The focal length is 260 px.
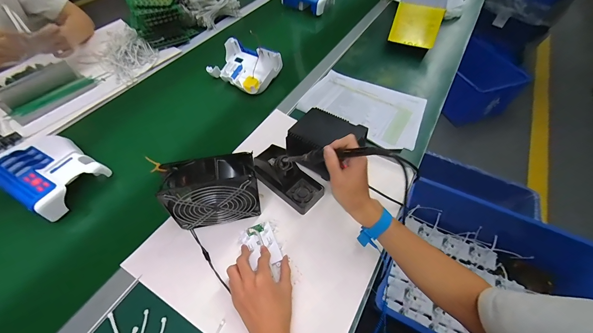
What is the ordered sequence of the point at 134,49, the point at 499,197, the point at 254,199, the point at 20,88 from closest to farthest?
1. the point at 254,199
2. the point at 20,88
3. the point at 134,49
4. the point at 499,197

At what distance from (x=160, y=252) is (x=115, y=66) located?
1.987 feet

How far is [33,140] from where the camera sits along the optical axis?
56.8cm

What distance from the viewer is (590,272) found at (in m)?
0.689

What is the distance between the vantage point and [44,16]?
0.894 metres

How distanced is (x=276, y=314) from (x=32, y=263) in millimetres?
498

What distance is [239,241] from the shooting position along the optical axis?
49.0 cm

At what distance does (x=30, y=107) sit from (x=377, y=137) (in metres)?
0.876

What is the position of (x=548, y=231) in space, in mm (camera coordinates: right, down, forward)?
(655, 169, 689)

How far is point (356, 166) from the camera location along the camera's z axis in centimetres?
40.9

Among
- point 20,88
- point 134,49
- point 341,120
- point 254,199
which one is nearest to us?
point 254,199

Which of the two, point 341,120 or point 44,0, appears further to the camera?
point 44,0

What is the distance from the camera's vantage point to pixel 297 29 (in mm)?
1119

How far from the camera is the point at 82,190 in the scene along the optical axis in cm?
57.4

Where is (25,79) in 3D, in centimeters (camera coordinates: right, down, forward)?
(-67.7, -21.6, 66.0)

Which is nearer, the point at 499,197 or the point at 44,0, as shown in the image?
the point at 44,0

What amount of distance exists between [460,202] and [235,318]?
0.682 m

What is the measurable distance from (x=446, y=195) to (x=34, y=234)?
0.993 meters

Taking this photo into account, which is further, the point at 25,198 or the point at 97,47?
the point at 97,47

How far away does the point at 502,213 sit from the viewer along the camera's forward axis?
72.2cm

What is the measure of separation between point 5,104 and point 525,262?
144.8 centimetres

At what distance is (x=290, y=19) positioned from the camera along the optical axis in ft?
3.608

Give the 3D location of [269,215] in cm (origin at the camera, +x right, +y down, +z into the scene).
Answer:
(-5.5, 9.8, 53.3)
